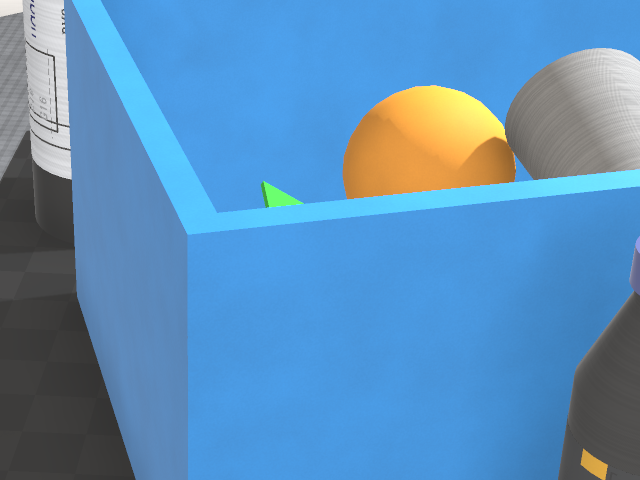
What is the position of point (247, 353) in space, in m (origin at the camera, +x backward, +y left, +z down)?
(-0.459, 0.024, 0.038)

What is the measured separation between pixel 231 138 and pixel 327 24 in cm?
7.5

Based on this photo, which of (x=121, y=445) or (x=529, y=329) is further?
(x=121, y=445)

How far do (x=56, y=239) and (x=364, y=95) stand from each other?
20.0 centimetres

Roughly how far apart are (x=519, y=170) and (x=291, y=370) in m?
0.328

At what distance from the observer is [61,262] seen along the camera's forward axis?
75.9 centimetres

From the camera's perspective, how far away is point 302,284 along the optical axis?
0.453 m

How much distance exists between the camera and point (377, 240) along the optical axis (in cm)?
45.4

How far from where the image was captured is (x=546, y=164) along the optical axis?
58.6cm

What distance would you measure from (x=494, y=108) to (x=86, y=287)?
235 mm

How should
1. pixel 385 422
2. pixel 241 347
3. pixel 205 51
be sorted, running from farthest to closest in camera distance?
1. pixel 205 51
2. pixel 385 422
3. pixel 241 347

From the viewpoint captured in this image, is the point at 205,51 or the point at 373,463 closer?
the point at 373,463

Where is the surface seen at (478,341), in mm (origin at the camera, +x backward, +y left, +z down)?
(-487, -56, 36)

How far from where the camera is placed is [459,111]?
2.004 feet

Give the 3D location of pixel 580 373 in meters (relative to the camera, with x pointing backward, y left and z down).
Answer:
(-0.459, -0.086, 0.044)

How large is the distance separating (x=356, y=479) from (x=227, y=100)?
0.827 feet

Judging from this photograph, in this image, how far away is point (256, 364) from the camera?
46.2cm

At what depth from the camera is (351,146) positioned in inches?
24.66

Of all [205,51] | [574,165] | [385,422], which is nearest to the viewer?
[385,422]

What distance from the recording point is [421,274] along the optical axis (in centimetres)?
46.6

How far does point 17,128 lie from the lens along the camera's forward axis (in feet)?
9.323

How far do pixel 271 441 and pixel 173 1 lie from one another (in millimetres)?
260
